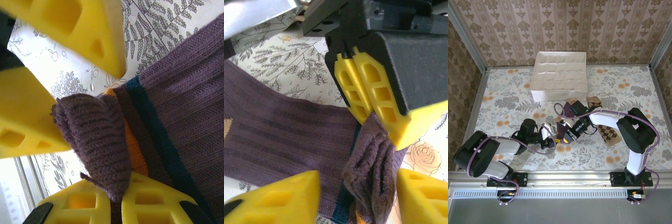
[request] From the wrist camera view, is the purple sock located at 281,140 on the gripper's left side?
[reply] Yes.
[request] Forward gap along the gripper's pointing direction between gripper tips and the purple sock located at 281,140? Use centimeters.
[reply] 5.0 cm in the pointing direction.
